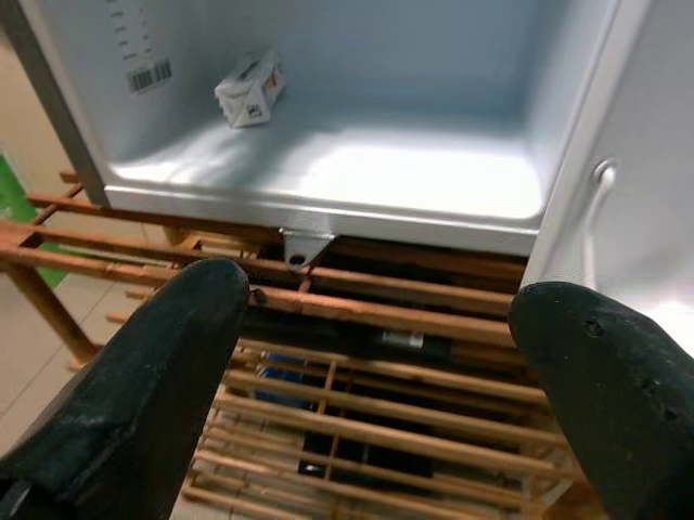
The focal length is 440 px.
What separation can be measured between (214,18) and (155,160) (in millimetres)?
178

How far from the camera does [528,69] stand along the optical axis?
15.43 inches

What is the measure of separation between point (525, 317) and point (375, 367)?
30.4 centimetres

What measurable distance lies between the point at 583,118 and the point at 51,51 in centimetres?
34.2

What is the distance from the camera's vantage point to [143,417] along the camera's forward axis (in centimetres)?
5.7

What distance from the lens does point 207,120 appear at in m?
0.405

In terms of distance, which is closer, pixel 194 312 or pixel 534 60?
pixel 194 312

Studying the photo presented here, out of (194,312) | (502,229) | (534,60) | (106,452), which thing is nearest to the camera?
(106,452)

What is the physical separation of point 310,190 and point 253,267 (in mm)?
72

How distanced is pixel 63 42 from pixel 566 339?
0.364 metres

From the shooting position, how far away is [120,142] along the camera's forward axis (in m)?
0.361

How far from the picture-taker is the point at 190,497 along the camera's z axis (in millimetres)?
801

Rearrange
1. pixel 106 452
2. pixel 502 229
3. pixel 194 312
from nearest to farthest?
pixel 106 452 → pixel 194 312 → pixel 502 229

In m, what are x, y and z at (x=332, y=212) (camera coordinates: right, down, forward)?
(-0.012, -0.031, 0.323)

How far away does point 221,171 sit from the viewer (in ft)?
1.148

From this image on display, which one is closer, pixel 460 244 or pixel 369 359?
pixel 460 244

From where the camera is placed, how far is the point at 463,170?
0.334m

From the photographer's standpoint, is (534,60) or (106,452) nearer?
(106,452)

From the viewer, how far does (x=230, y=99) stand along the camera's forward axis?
0.389 meters

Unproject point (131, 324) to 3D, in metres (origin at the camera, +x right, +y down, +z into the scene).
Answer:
(-0.034, 0.011, 0.069)

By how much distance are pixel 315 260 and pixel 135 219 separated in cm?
17.5

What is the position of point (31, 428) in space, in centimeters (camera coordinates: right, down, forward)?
(-4.0, 2.2, 5.5)

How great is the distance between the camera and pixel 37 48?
0.293 m
